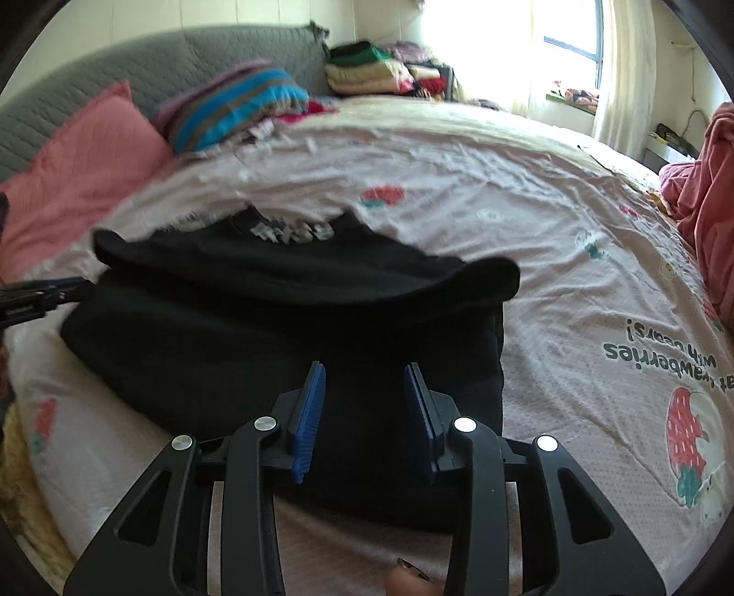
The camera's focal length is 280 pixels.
- What's the depth to the spot at pixel (236, 141)? In cm, please. Tell me briefly.
- About 61.3 centimetres from the camera.
- How much extra distance from the camera does the spot at pixel (142, 216) have compared with the spot at pixel (592, 244)? In cm, please. Answer in a sentence.
- I'd say 12.9 centimetres.
- Verify: the spot at pixel (410, 226) has smaller depth from the camera than the spot at pixel (381, 61). (Y/N)
- Y
